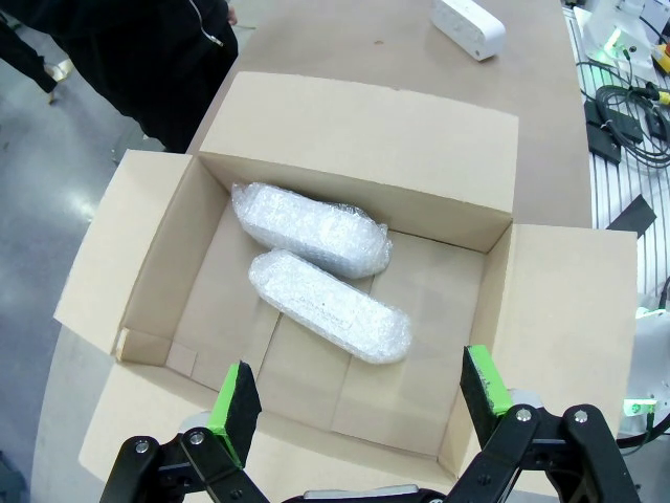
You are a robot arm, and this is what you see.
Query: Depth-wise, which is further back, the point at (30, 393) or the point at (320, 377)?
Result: the point at (30, 393)
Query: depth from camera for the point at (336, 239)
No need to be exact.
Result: 376 millimeters
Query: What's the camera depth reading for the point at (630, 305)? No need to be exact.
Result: 260 millimeters
